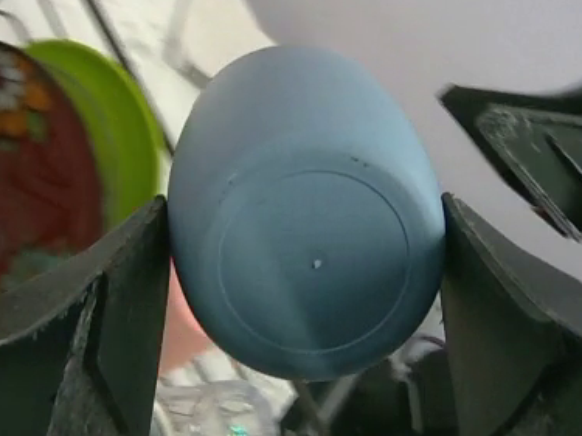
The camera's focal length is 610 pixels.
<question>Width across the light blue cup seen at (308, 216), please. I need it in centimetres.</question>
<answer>5.4 centimetres.</answer>
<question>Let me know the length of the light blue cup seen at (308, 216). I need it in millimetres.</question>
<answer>76 millimetres.</answer>
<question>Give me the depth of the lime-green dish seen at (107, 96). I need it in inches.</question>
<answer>14.5 inches.</answer>
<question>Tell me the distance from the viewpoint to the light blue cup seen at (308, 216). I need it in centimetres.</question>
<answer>11.6 centimetres.</answer>
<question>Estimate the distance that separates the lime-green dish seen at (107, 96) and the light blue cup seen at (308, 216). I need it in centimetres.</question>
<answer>28.4 centimetres.</answer>
